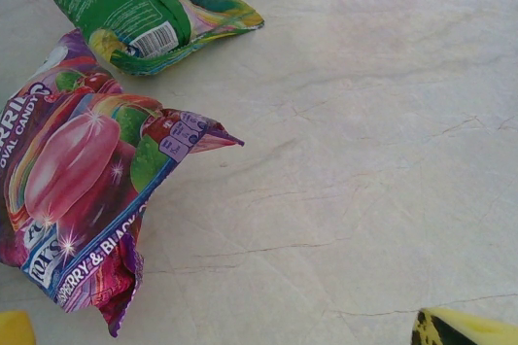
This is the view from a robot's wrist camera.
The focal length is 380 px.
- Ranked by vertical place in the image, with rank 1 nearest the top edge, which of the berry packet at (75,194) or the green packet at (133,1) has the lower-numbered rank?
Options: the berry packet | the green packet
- the green packet
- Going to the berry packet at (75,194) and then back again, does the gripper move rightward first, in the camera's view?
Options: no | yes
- no
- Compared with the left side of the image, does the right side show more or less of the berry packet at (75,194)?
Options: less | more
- less
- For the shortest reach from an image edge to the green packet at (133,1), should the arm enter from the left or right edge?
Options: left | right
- left
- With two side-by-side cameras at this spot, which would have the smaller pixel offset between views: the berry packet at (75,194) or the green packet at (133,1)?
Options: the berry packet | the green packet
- the green packet
